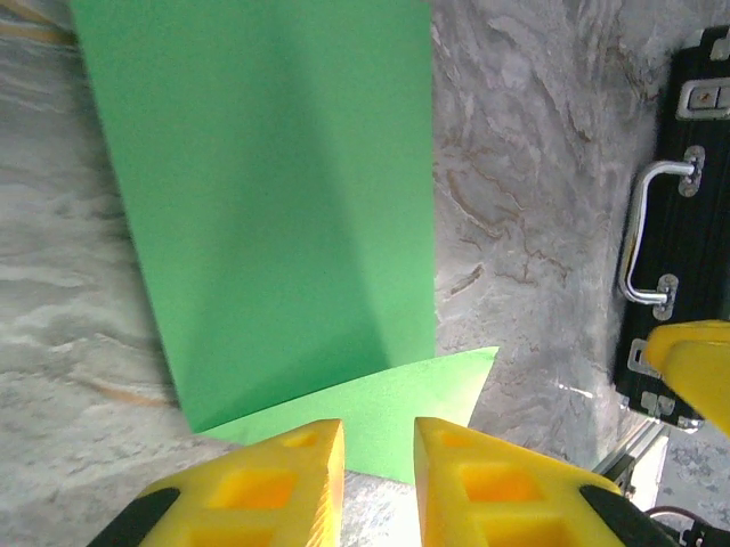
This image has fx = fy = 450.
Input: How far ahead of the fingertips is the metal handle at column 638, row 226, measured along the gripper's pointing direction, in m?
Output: 0.239 m
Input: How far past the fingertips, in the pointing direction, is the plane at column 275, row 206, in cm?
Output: 5.0 cm
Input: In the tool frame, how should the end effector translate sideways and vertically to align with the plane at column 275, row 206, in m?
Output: left by 0.028 m, up by 0.035 m
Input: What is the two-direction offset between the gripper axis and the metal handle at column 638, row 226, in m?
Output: right by 0.190 m, down by 0.036 m
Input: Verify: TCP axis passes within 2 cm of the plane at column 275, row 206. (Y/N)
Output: N
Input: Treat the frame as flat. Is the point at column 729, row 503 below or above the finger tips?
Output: below
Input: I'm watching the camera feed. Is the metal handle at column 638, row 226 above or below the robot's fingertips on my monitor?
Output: above
